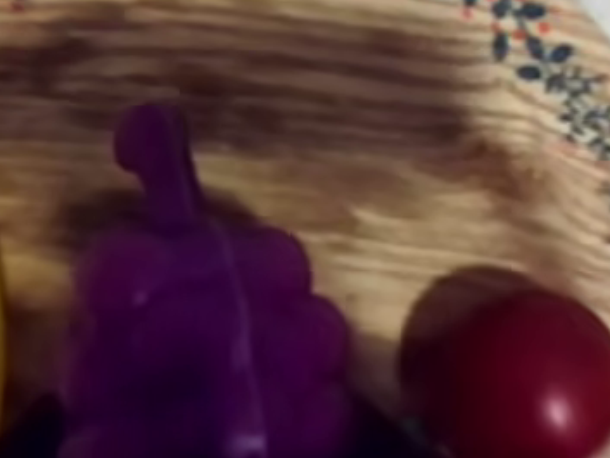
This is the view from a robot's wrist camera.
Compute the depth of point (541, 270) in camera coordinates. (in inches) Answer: Estimated at 6.7 inches.
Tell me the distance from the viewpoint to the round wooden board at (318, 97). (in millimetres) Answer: 167 millimetres, roughly.
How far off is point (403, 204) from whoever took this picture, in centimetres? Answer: The depth is 17.0 centimetres.
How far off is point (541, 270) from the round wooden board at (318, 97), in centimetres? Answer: Somewhere around 7.4 centimetres.
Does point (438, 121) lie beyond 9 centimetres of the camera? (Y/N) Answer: Y.
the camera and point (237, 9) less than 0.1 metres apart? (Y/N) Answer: N.
